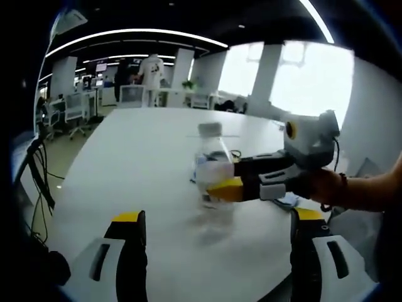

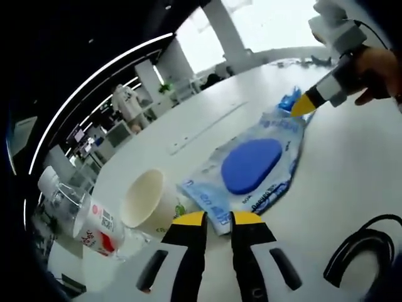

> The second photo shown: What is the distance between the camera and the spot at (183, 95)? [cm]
288 cm.
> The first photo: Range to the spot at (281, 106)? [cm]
243 cm.
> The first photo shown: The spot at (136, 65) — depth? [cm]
205 cm.
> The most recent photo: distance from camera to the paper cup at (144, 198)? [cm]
13 cm.
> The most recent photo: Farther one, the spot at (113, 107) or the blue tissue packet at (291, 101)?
The spot at (113, 107).
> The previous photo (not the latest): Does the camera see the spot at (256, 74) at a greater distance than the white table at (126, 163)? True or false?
True.
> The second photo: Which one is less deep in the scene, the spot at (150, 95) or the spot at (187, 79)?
The spot at (187, 79).
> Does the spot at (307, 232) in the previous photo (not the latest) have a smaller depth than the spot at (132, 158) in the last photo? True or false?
True.
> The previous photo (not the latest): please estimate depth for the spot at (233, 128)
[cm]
81 cm.
